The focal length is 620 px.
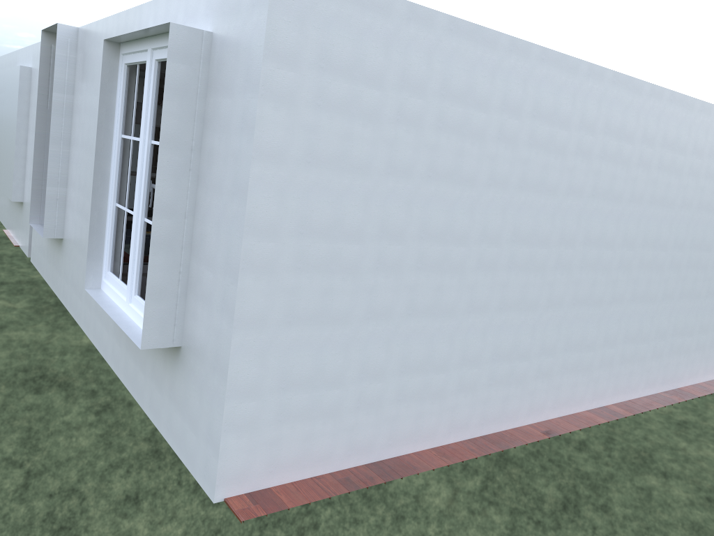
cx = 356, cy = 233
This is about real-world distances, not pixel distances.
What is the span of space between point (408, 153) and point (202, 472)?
7.57 feet

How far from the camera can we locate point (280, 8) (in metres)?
3.22

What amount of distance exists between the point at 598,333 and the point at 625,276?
23.3 inches

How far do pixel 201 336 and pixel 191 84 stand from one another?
152 cm

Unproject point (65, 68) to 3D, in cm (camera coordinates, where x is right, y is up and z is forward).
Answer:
(-314, 177, 665)

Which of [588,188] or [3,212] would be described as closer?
[588,188]

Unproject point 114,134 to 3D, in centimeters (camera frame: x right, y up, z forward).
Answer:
(-194, 79, 493)

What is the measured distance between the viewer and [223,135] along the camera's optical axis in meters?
3.58

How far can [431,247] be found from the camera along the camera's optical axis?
13.7 feet

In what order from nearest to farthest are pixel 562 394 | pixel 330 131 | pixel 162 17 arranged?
pixel 330 131, pixel 162 17, pixel 562 394

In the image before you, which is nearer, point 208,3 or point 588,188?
point 208,3

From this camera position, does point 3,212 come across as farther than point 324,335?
Yes

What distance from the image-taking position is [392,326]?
4.10 m

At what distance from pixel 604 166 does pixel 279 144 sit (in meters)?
3.09

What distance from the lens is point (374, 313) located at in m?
3.99

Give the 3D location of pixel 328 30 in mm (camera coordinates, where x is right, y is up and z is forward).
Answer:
(-160, 1122, 3413)

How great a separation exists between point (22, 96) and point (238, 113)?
7119 millimetres

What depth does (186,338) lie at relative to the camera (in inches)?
155

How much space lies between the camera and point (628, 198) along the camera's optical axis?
5.49 meters

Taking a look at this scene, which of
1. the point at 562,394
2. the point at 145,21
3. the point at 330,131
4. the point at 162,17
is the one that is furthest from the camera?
the point at 562,394

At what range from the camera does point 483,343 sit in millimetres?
4679

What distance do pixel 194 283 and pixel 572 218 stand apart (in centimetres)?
305

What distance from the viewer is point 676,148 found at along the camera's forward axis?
582 centimetres
